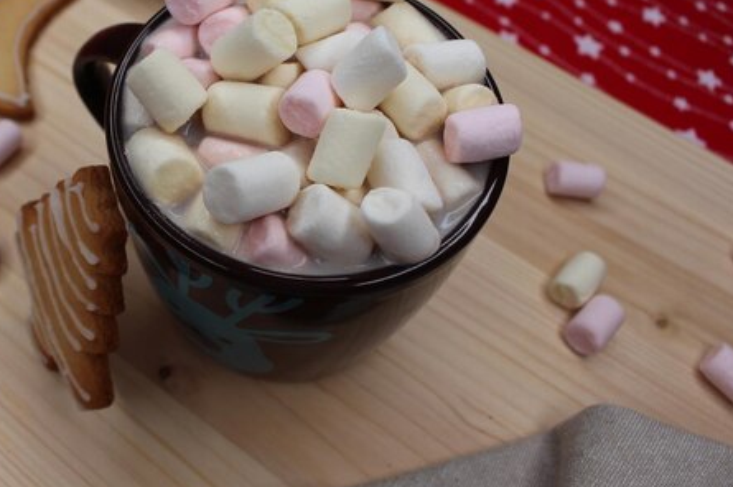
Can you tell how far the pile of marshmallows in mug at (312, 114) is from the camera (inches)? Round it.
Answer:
12 inches
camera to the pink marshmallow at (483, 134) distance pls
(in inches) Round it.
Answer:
12 inches
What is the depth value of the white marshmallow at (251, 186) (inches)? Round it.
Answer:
12 inches
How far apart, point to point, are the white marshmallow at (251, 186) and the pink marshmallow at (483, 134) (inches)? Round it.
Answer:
2 inches
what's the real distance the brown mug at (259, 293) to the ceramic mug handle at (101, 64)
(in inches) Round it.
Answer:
4 inches
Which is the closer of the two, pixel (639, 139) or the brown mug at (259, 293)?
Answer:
The brown mug at (259, 293)
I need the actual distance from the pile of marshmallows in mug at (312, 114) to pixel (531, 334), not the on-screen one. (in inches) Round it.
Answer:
5 inches
